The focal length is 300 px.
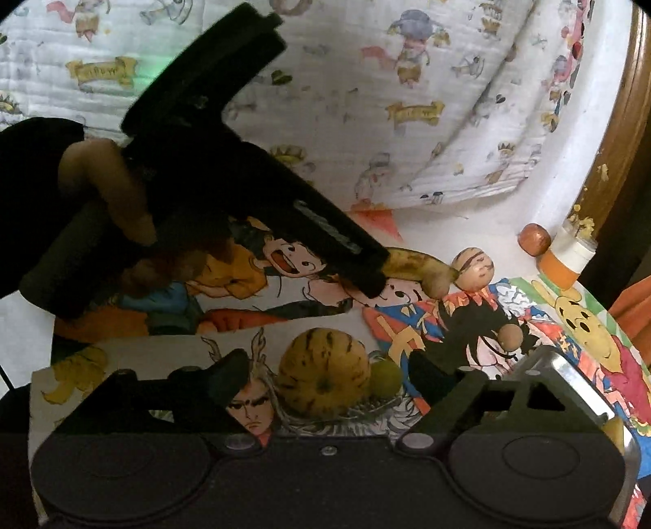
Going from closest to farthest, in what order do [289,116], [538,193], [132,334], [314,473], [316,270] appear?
[314,473]
[132,334]
[289,116]
[316,270]
[538,193]

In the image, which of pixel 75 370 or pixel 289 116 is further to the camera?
pixel 289 116

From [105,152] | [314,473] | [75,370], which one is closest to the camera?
[314,473]

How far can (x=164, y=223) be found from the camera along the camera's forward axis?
13.4cm

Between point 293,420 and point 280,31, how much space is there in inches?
11.42

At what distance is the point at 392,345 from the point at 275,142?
20.5 centimetres

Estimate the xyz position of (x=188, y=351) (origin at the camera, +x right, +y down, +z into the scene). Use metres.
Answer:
(-0.092, 0.047, 0.181)

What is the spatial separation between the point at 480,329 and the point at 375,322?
12.6cm

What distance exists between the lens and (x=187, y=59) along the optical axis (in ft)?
0.321

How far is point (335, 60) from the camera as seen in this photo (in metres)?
0.217

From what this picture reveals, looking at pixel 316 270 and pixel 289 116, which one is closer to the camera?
pixel 289 116

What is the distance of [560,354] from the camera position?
0.872 feet

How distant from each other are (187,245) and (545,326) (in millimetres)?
393

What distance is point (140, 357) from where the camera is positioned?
0.163 m

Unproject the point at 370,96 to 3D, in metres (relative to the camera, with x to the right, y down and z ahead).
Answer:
(0.040, -0.176, 0.252)

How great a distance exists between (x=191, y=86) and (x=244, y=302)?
166mm

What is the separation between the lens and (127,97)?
0.183 metres

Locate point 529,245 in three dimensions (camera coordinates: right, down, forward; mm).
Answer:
(387, -67, 493)

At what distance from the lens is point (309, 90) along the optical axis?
0.231 m

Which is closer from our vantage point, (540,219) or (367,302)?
(367,302)

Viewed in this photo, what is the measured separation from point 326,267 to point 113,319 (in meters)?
0.199

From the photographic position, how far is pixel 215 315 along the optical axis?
0.709 ft

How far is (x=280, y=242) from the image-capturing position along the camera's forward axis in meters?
0.308
